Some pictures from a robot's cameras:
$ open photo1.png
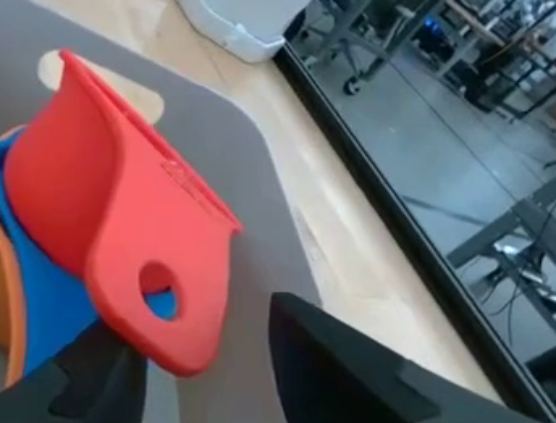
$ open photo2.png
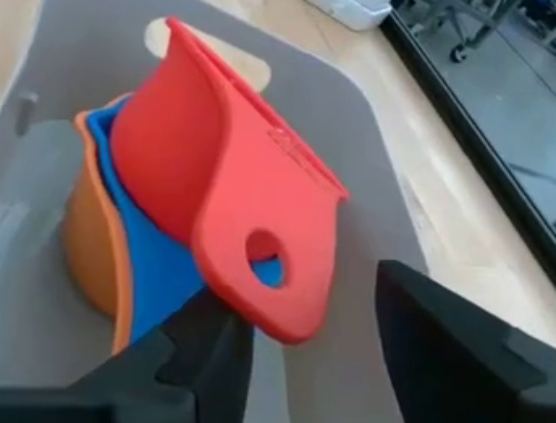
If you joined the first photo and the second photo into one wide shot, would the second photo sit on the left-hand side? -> Yes
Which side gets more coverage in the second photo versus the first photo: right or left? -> Left
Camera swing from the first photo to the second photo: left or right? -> Left
